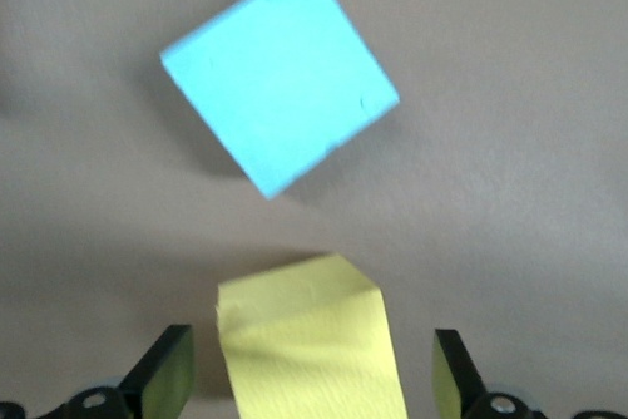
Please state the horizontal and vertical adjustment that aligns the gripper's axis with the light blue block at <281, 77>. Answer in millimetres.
Left: 11 millimetres, then up: 95 millimetres
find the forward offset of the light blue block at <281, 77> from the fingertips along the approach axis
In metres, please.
About 0.010 metres
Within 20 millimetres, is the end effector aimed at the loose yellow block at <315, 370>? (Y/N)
Y
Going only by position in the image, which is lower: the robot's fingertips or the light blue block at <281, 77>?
The robot's fingertips
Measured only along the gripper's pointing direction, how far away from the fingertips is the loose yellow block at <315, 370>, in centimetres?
About 1.0 centimetres
